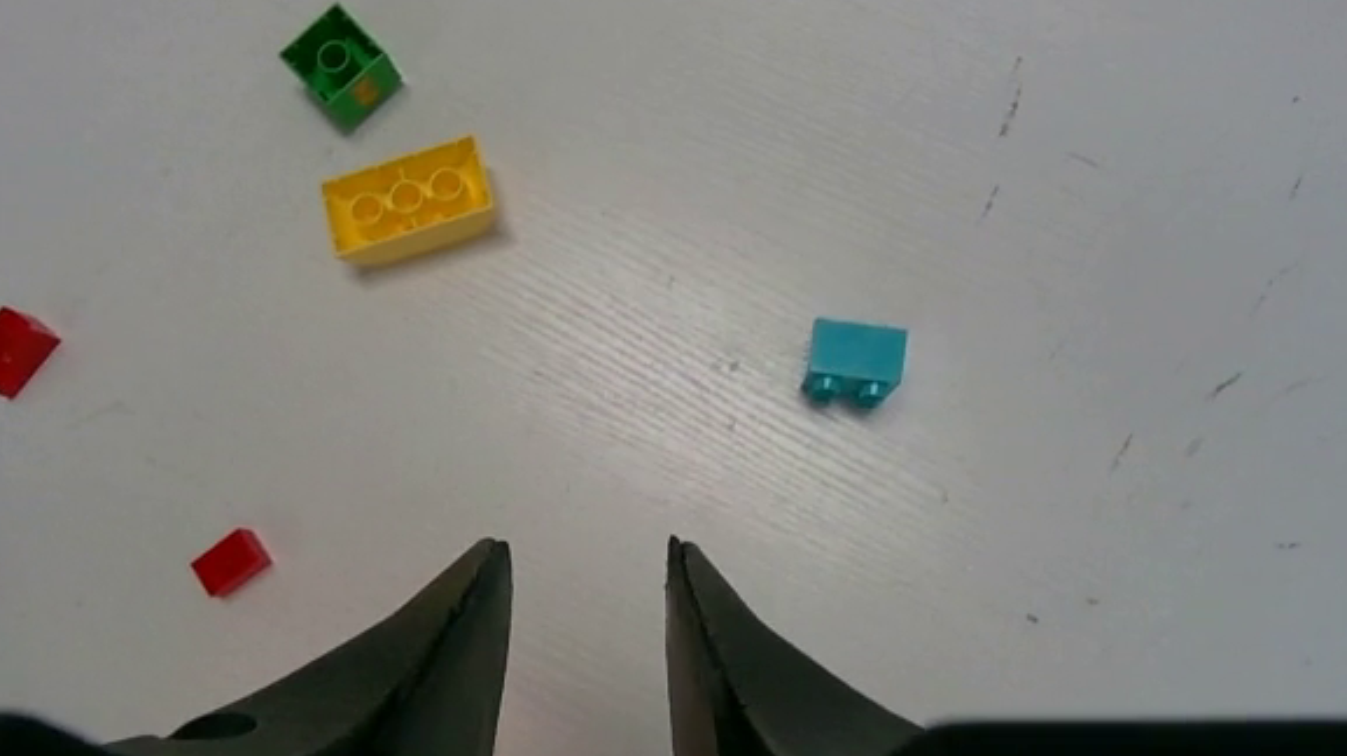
Measuring how far the cyan lego at (855,362) is from the green brick at (342,66), with the tape's end hooked on the cyan lego at (855,362), which way does the tape run across the photo: left or right?
Answer: left
Suppose the image is rotated 180 degrees. Which of the yellow brick at (409,206) or the cyan lego at (855,362) would end up nearer the top edge?
Answer: the cyan lego
If the arm picks up the yellow brick at (409,206) and sets it down on the cyan lego at (855,362), is its sideways motion in the image leftward?
Answer: no
When a scanner sweeps this picture from top to bottom, does it reach the green brick at (342,66) earlier than the yellow brick at (409,206)?
Answer: yes
For a person standing where the camera is and facing the same way, which hand, left or right, is nearer to the green brick at (342,66)?
Answer: left
Would the centre of the photo get closer to the yellow brick at (409,206) if the yellow brick at (409,206) were nudged slightly rightward?
Answer: yes
